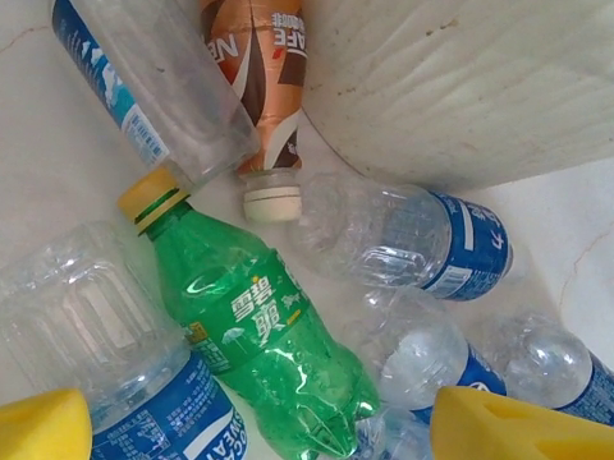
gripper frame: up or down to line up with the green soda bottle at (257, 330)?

Down.

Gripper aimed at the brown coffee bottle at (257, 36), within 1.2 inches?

No.

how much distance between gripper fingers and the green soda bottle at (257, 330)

5.2 inches.

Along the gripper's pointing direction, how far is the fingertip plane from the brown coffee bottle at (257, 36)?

8.4 inches.

